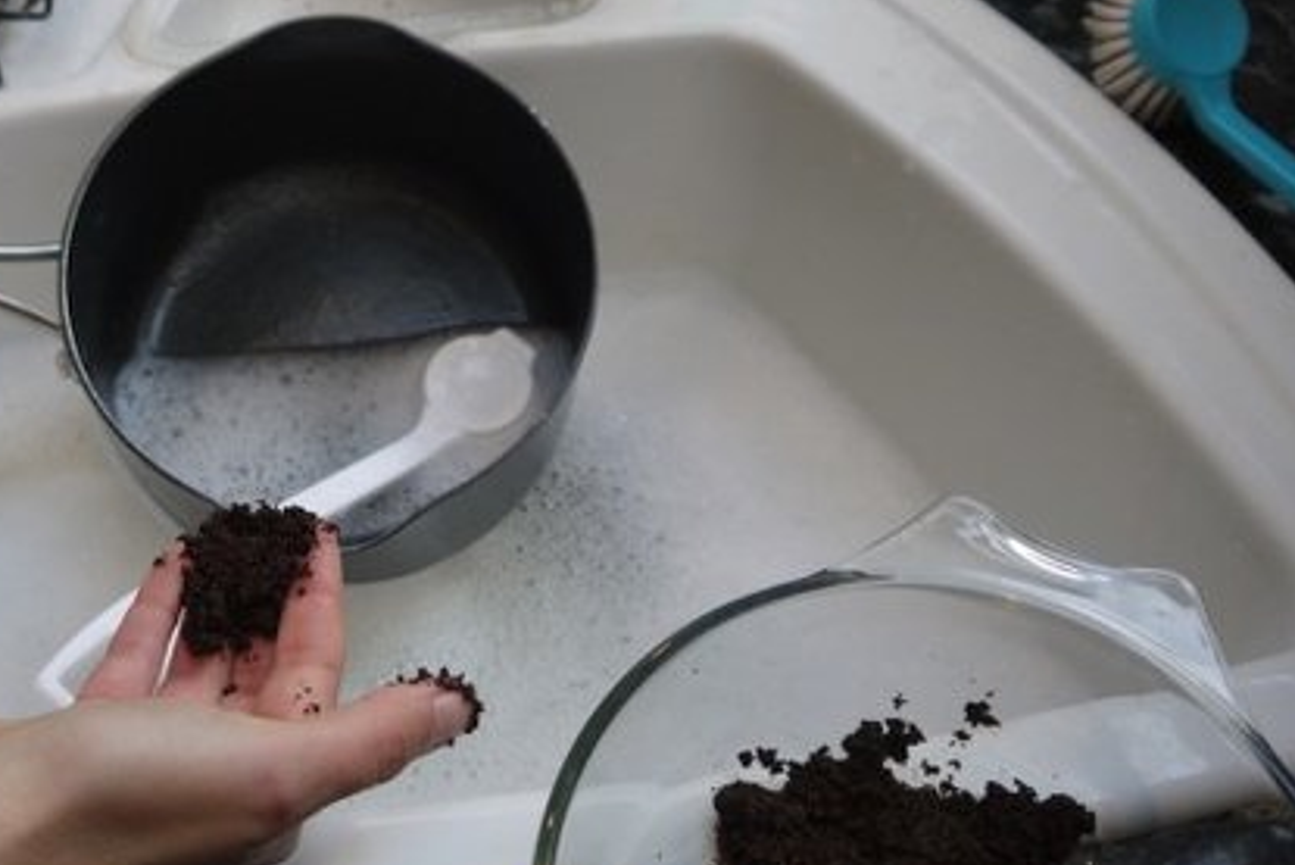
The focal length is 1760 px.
Along the optical axis, what's the offset from the point at (1209, 248) to the metal saucepan seen at (301, 279)? I need it in mm. Just the number.
98
Pick the nearer of the white plastic measuring spoon and the point at (1265, 591).
point at (1265, 591)
From this vantage point, how far off is the point at (950, 195)? I need it in mm. Just the number.
585
depth of the point at (1218, 138)
I need it in mm. Just the number.
590
distance the metal saucepan seen at (301, 279) and the white plastic measuring spoon seen at (444, 416)
I need it in mm. Just the number.
87
